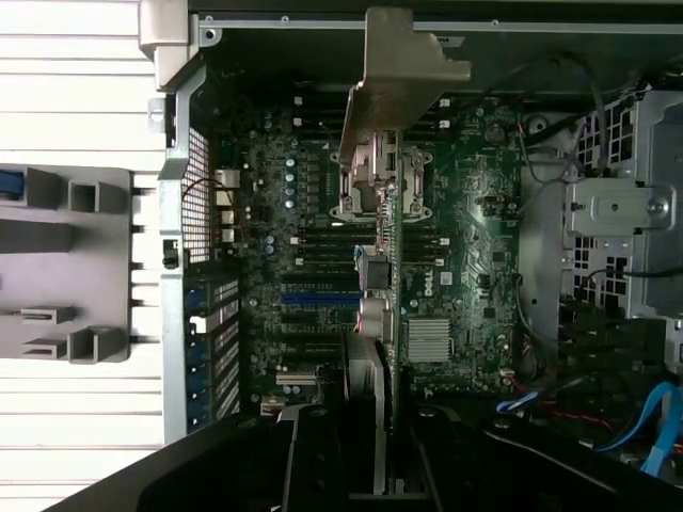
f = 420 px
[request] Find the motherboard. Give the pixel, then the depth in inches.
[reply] column 459, row 213, 16.8in
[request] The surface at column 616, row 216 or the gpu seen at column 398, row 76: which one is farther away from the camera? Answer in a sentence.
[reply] The surface at column 616, row 216 is the farther one.
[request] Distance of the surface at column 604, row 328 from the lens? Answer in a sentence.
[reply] The depth is 14.2in.
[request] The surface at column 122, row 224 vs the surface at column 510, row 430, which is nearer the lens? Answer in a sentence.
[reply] The surface at column 510, row 430 is closest.
